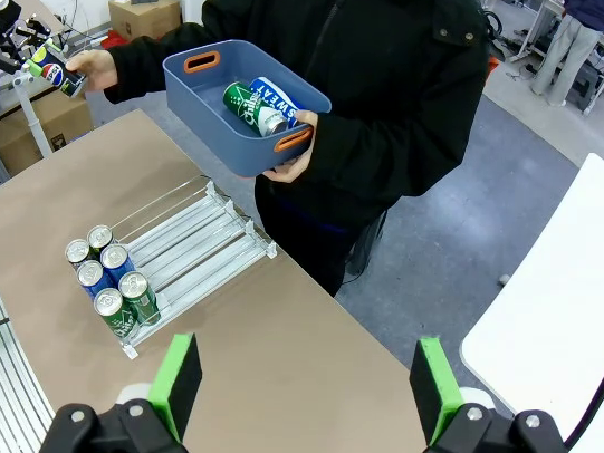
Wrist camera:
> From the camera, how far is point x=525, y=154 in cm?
About 261 centimetres.
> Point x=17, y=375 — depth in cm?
About 75 centimetres.
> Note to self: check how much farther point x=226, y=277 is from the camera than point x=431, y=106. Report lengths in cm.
About 18 centimetres.
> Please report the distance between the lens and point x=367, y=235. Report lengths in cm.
About 168 centimetres.
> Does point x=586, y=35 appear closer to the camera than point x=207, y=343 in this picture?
No.
